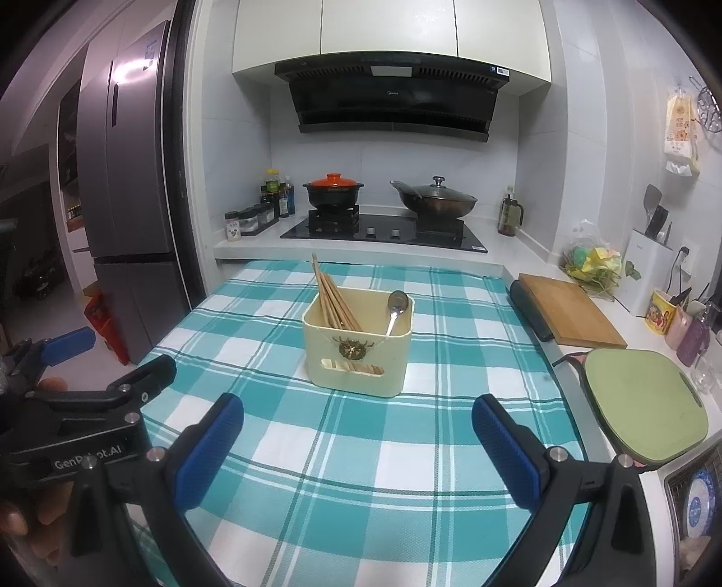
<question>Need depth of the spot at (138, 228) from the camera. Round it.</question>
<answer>Approximately 87 cm</answer>
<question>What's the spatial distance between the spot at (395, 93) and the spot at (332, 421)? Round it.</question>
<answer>Approximately 119 cm</answer>
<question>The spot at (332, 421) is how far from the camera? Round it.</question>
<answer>Approximately 39 cm</answer>
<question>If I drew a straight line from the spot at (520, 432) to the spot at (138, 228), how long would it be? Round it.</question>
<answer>Approximately 133 cm</answer>
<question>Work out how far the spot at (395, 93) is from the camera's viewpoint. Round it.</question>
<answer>Approximately 88 cm</answer>
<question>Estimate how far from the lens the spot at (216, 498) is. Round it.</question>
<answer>Approximately 26 cm</answer>
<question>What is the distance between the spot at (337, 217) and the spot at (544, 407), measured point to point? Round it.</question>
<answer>Approximately 97 cm</answer>
